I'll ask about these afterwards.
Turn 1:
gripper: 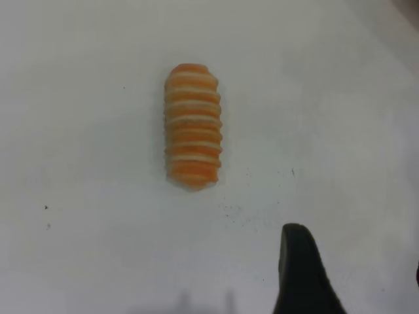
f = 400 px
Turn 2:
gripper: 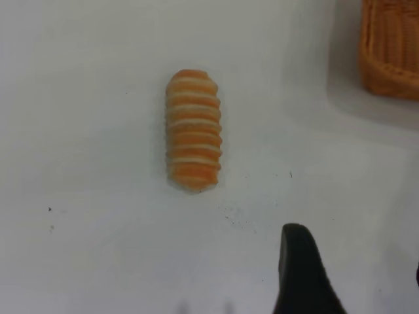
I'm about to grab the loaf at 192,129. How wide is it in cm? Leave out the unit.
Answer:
5.9
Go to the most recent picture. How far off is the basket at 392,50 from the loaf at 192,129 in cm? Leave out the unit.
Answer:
28.3
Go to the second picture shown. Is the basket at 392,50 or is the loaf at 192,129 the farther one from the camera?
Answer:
basket
